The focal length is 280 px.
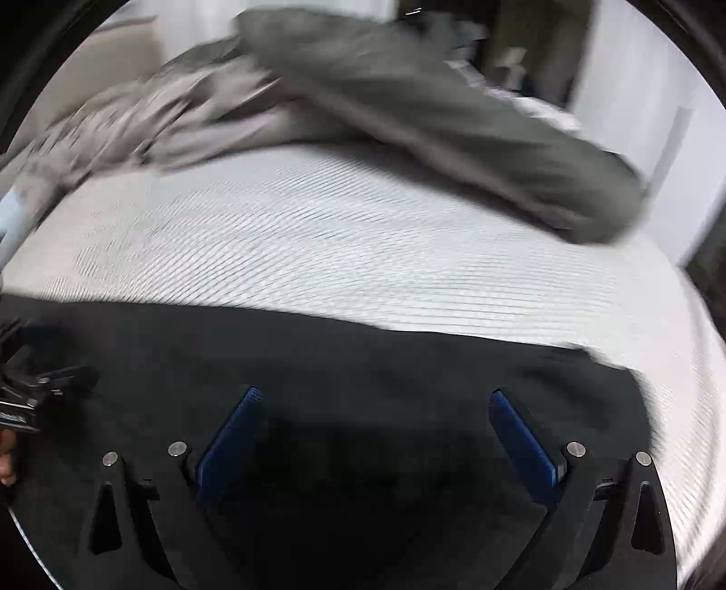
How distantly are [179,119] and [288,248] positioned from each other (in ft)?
1.50

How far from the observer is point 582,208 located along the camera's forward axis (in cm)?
30.2

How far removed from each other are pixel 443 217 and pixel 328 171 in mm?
181

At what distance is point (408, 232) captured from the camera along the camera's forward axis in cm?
28.6

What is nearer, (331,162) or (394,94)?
(394,94)

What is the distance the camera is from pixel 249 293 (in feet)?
0.67

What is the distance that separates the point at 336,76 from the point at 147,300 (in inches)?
15.30

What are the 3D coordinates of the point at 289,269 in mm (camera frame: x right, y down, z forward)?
(-71, -32, 226)

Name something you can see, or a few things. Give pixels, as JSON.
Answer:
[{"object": "pants", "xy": [363, 359]}]

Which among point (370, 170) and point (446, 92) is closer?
point (446, 92)

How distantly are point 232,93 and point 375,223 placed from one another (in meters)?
0.41

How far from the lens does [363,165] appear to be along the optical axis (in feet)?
1.29

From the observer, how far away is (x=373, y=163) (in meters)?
0.40

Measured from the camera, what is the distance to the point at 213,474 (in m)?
0.06

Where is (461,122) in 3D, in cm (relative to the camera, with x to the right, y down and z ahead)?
(11.5, -23.9, 28.3)

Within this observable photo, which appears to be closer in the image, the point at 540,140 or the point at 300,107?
the point at 540,140

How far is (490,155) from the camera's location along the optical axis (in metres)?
0.30

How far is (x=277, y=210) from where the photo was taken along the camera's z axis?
0.28 metres
